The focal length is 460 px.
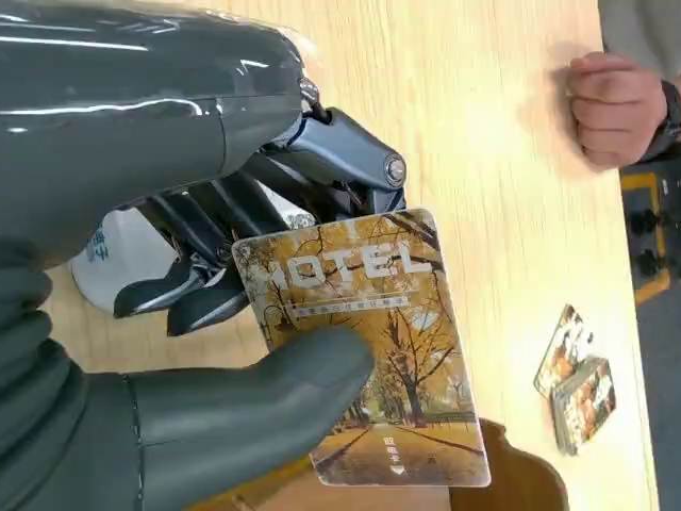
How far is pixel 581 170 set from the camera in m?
0.471

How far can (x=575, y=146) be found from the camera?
0.462 metres

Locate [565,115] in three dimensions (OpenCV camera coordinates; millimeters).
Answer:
(229, -143, 449)

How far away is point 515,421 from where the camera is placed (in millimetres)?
400

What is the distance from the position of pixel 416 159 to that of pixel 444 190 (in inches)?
1.38

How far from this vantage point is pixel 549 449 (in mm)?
436

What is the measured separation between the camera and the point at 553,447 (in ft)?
1.444

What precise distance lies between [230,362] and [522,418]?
11.31 inches

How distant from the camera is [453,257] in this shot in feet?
1.148

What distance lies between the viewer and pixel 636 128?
40.9cm

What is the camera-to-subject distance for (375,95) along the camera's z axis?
308 mm

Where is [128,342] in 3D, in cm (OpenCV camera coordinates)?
(-10.3, 4.2, 22.7)

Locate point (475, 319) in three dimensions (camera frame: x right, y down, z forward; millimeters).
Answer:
(110, 52, 366)

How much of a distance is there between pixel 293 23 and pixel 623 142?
33.5 centimetres

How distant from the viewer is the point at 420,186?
33.0 cm
